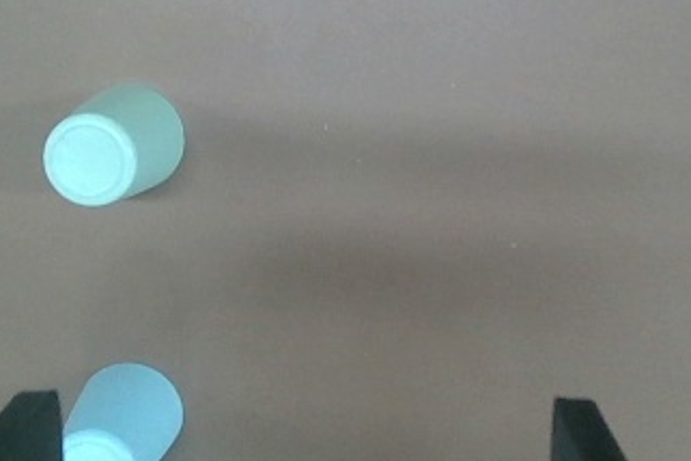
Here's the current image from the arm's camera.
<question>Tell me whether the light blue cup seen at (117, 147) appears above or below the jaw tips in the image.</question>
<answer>above</answer>
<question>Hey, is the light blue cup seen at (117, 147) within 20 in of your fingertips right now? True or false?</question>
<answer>true</answer>
